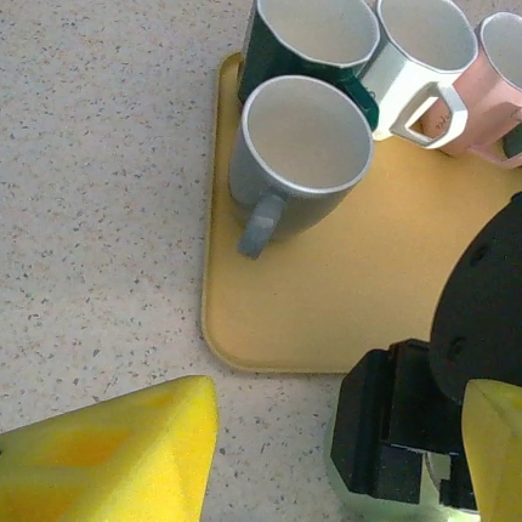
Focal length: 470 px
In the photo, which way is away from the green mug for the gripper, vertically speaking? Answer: down
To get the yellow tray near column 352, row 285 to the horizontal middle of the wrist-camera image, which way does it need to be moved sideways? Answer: left
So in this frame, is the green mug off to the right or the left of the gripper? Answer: left
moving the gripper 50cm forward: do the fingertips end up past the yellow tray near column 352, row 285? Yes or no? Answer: Yes
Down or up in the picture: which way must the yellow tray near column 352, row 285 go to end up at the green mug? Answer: up
